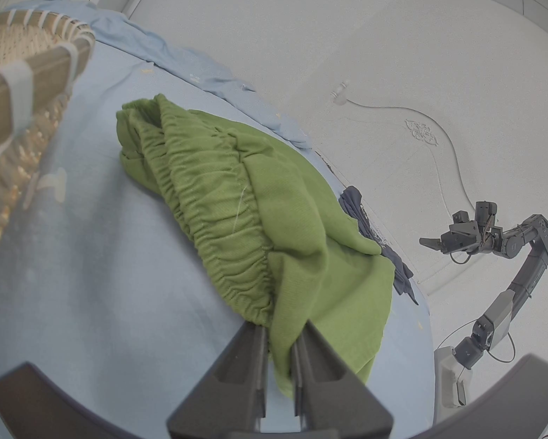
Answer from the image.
Which sits in front relative to the camera, the spot at pixel column 367, row 187 or the spot at pixel column 170, row 360? the spot at pixel column 170, row 360
Which object, the spot at pixel column 381, row 140 or the spot at pixel column 145, row 240, has more distance to the camera? the spot at pixel column 381, row 140
Give me the range from the camera to the spot at pixel column 344, row 137. about 1.084 m
Can you tell how far the spot at pixel column 339, row 69 is from the camera? about 1.198 m
Checking: how far is the spot at pixel column 367, row 187 from the spot at pixel column 339, row 69? about 1.099 m
How far is the spot at pixel column 236, row 70 from where the picture was taken? about 1.214 m
Checking: how far is the spot at pixel column 236, row 70 from the spot at pixel column 170, row 360? about 1.738 m
